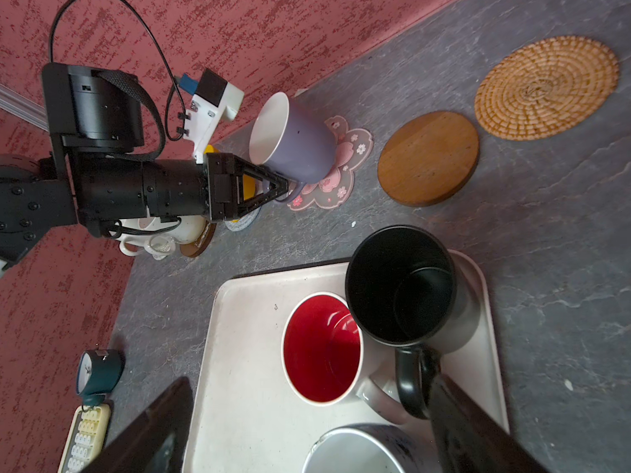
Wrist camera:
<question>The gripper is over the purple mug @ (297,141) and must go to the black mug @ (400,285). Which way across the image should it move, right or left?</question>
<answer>right</answer>
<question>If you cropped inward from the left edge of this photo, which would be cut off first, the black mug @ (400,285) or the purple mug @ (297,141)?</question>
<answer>the purple mug</answer>
